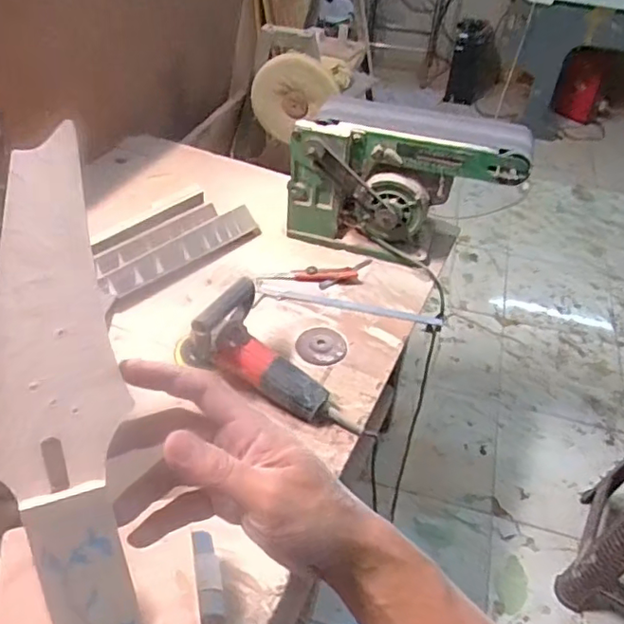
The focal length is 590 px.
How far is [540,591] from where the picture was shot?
1419 mm

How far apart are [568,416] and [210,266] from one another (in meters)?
1.25

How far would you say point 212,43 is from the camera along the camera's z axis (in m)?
1.86

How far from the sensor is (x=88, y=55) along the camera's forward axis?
1.41 meters

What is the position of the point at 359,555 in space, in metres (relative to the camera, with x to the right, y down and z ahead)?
(0.027, 0.139, 0.335)

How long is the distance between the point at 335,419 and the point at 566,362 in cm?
132.3

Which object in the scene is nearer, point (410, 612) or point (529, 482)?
point (410, 612)

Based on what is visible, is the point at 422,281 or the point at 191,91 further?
the point at 191,91

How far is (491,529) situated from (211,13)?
169.2cm

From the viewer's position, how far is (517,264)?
2.31 m

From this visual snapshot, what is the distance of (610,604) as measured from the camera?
4.361 feet

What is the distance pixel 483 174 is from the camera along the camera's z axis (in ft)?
3.48

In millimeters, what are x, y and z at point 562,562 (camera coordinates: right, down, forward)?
(631, 631, 1476)

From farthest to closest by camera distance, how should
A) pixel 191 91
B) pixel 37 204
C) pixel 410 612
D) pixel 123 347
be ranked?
pixel 191 91 → pixel 123 347 → pixel 410 612 → pixel 37 204

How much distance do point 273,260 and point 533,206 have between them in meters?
1.73

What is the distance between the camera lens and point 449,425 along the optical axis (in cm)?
177.3

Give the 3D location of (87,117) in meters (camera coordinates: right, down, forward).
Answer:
(-0.559, -0.486, 1.462)

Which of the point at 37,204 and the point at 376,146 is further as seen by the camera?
the point at 376,146

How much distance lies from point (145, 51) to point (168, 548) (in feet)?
4.54

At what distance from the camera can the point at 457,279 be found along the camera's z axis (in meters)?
2.31

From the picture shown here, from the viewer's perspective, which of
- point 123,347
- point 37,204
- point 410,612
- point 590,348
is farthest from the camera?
point 590,348

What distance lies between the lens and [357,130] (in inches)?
42.12

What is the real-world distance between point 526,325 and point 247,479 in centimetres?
191.9
